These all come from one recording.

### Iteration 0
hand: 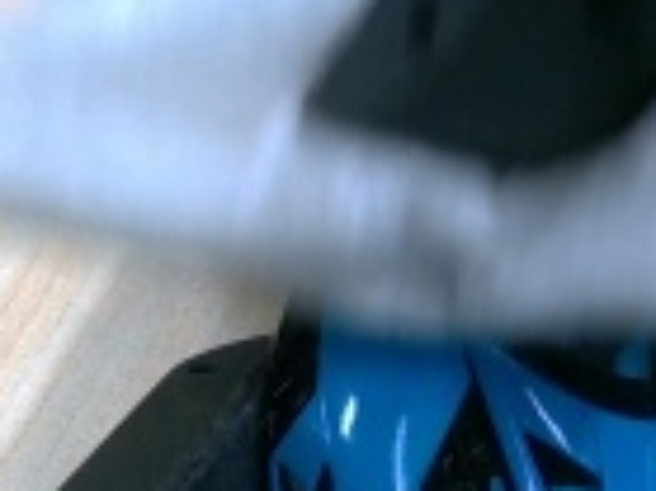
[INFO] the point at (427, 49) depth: 6 centimetres.
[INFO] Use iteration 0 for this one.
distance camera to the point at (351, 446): 8 centimetres.
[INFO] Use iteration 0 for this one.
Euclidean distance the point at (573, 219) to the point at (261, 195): 2 centimetres.

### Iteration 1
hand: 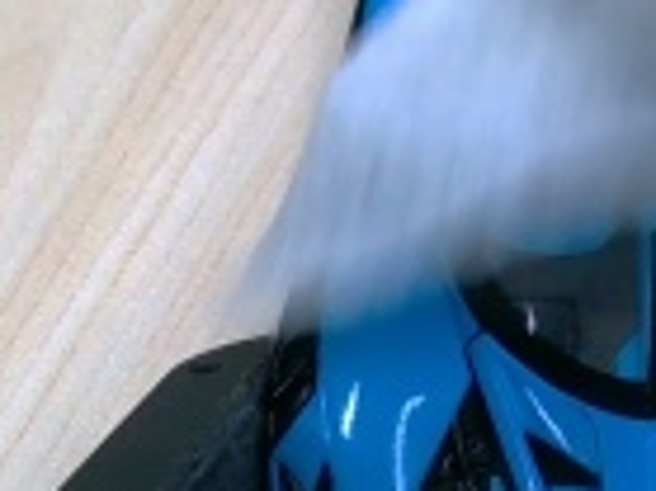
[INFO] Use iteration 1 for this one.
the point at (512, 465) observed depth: 7 centimetres.
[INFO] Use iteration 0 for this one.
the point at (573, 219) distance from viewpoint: 7 centimetres.
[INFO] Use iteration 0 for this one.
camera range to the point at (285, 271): 7 centimetres.
